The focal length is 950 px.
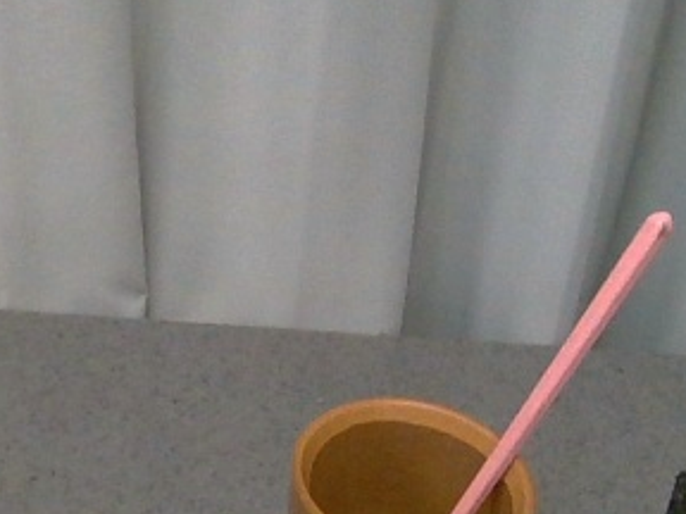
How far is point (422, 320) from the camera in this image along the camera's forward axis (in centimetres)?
68.3

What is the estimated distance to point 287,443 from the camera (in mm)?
530

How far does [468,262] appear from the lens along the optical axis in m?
0.66

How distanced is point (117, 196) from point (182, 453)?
0.555ft

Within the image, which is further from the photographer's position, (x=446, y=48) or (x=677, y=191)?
(x=677, y=191)

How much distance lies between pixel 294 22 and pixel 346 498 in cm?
27.8

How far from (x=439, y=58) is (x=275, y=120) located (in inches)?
4.26

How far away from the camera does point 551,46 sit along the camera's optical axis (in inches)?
22.40

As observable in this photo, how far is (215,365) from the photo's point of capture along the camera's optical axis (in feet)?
1.92

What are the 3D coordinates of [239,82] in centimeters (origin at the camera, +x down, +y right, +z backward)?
(-10.3, -6.2, -55.9)

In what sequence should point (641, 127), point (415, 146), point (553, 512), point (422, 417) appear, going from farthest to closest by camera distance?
point (641, 127)
point (415, 146)
point (553, 512)
point (422, 417)

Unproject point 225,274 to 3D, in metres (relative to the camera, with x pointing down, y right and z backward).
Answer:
(0.012, -0.078, -0.624)

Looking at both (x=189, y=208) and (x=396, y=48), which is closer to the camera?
(x=396, y=48)

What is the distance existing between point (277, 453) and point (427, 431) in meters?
0.18

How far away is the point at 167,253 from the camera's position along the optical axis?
62.8 centimetres

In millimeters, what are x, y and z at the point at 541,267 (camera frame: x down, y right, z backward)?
(7, 123, -629)

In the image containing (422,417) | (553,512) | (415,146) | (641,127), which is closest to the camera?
(422,417)

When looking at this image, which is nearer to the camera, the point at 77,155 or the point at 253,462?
the point at 253,462

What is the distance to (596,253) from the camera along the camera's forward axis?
0.64 m

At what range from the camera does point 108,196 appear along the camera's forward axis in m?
0.58

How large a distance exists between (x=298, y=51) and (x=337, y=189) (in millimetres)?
88

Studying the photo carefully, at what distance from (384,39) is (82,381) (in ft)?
0.87

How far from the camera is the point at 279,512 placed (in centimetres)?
48.4
